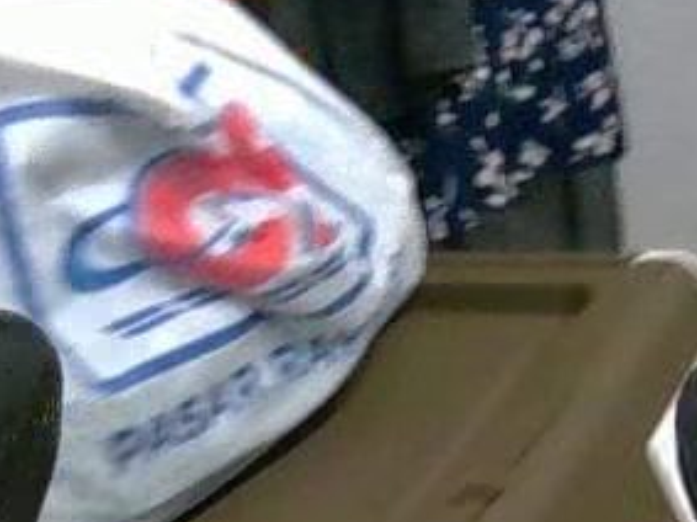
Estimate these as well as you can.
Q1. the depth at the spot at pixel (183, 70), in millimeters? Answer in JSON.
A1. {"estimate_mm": 358}

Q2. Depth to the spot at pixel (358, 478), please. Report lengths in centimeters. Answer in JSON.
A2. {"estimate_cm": 36.0}

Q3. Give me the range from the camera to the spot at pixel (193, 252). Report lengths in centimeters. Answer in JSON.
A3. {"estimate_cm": 35.0}

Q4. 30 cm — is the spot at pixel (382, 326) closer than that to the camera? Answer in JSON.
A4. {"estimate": false}

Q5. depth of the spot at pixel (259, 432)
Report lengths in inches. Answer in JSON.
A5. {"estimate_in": 14.5}

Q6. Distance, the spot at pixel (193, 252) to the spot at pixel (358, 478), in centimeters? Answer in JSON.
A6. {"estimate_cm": 10.1}

